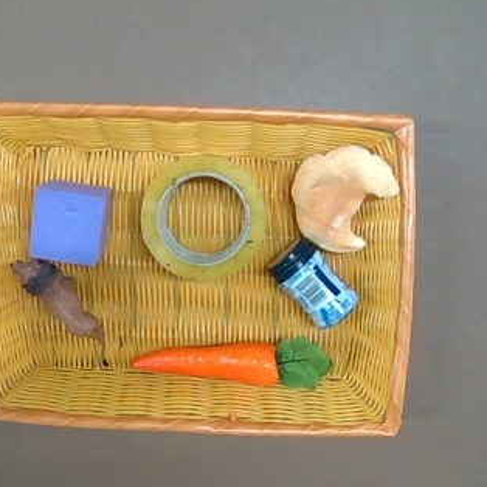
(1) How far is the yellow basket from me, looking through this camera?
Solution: About 59.1 centimeters
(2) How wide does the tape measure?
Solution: About 10.9 centimeters
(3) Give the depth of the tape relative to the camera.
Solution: About 53.9 centimeters
